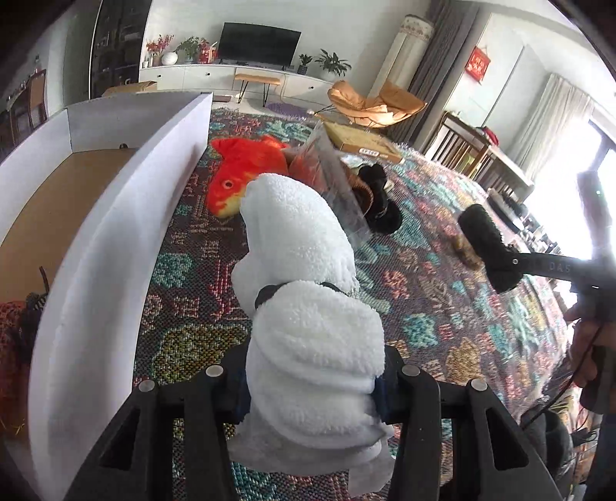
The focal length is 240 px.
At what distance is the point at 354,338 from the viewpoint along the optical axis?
0.072 m

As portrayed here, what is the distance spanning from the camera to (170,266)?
0.193m

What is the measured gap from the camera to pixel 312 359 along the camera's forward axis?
67mm

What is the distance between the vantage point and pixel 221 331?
6.91 inches

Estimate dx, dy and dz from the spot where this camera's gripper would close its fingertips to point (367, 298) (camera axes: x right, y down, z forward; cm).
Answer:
(5.9, 0.0, 11.2)

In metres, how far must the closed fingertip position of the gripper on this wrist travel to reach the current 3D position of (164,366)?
0.118

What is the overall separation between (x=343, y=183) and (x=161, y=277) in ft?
0.607

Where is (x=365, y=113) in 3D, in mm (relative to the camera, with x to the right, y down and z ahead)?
(432, -1213, 1594)

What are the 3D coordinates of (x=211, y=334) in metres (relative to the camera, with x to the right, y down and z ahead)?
(-0.079, 0.055, 0.171)

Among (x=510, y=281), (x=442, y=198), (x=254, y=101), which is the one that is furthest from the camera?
(x=254, y=101)

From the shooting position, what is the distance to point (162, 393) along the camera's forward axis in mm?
62

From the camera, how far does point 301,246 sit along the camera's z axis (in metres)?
0.095

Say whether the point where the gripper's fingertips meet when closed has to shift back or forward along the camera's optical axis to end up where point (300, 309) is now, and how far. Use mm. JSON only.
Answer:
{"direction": "back", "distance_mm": 55}

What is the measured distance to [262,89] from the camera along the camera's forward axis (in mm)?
2049

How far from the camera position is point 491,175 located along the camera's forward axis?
2533 millimetres

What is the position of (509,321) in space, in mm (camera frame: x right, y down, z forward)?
(346, 98, 299)

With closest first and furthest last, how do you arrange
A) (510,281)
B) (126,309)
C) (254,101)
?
(126,309)
(510,281)
(254,101)

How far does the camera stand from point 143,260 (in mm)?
159

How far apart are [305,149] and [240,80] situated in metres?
2.570

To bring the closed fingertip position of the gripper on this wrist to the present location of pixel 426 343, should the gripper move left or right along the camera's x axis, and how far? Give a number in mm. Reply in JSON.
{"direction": "right", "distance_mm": 125}

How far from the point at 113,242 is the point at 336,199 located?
0.173 metres

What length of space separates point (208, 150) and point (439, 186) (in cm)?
54.9

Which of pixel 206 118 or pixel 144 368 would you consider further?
pixel 206 118

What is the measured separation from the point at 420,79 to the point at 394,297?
9.588 feet

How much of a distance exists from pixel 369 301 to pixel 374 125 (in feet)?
6.718

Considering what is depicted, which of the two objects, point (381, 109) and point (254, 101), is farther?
point (254, 101)

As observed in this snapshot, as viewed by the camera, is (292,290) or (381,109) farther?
(381,109)
